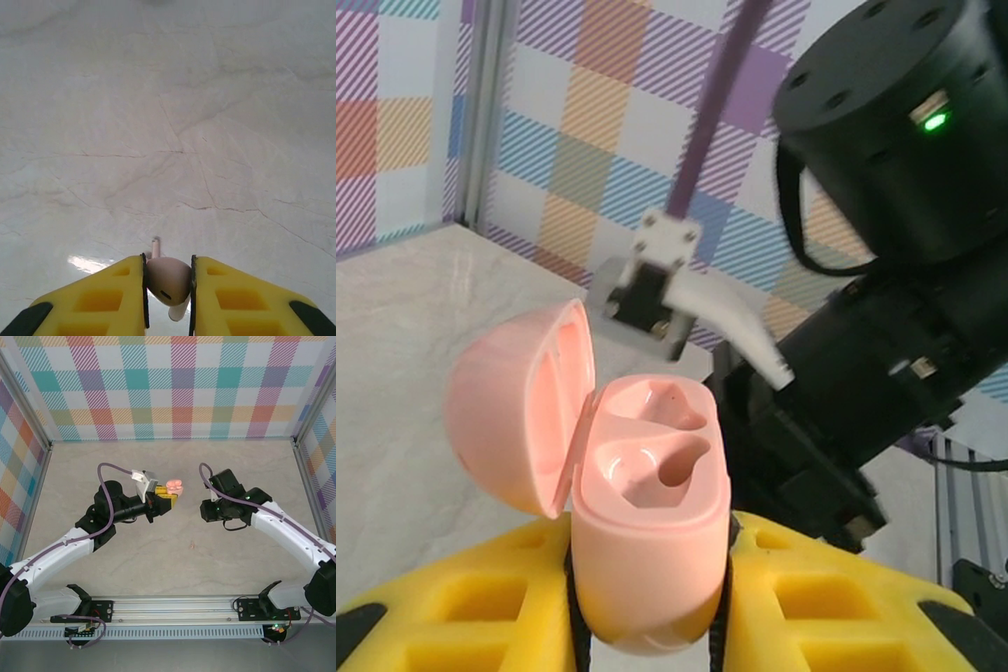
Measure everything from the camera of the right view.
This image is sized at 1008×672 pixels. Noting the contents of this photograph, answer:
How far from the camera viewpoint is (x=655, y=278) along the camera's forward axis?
18.6cm

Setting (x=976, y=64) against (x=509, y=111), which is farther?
(x=509, y=111)

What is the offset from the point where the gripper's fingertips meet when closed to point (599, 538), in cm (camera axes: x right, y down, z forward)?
(-0.5, -1.2, -3.0)

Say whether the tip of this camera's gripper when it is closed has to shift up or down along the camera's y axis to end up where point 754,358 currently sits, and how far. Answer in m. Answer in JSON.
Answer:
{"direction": "up", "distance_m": 0.027}

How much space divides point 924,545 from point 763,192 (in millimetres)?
425

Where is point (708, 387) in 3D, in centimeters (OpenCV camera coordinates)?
(1.5, 2.1, 22.9)

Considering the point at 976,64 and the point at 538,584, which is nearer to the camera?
the point at 538,584

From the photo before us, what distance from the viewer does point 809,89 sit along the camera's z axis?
15.8 centimetres

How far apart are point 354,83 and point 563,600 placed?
685 millimetres

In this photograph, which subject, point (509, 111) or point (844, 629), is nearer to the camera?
point (844, 629)

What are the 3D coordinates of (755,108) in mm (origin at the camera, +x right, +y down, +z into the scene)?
(97, -266, 647)

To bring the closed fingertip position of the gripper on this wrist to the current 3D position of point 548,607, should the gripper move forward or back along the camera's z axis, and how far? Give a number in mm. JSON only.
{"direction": "back", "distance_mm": 29}

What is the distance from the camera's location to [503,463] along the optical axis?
0.208 ft

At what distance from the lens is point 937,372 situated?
185 mm

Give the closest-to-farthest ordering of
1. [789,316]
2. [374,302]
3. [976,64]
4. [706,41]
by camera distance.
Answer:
1. [976,64]
2. [374,302]
3. [706,41]
4. [789,316]

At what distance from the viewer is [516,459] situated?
6.3cm

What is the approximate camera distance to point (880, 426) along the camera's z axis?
192mm

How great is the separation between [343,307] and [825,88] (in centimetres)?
55.6

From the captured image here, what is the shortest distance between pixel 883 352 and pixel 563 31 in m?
0.677

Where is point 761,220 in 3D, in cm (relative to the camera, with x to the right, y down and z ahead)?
(11.1, -14.5, 69.6)

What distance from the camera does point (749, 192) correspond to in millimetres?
687

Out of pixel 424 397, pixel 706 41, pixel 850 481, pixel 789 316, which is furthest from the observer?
pixel 789 316

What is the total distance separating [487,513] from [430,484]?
0.051m

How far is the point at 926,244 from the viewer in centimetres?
16.3

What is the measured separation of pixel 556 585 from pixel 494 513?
1.245ft

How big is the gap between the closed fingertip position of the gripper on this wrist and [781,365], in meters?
0.113

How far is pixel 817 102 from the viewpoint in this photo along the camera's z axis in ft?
0.495
